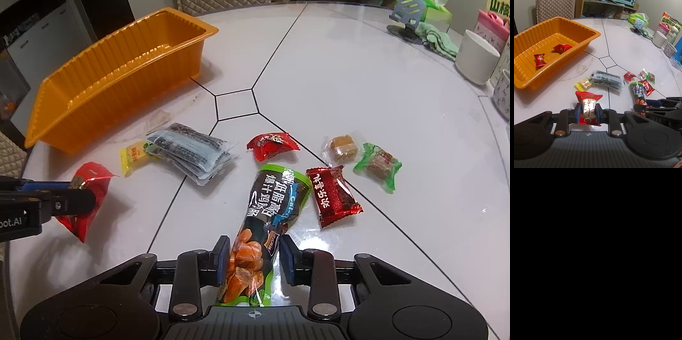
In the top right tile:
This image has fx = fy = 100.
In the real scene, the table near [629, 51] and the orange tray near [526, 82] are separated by 37.9 cm, point to point.
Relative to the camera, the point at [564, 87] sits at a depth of 22.8 cm.
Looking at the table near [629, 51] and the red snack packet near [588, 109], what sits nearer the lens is the red snack packet.
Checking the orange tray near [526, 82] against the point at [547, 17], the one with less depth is the orange tray near [526, 82].
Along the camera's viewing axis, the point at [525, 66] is 22.4 cm out.
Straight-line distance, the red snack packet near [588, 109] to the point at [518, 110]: 17.4 cm.
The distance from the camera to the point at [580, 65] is 27.5 cm.
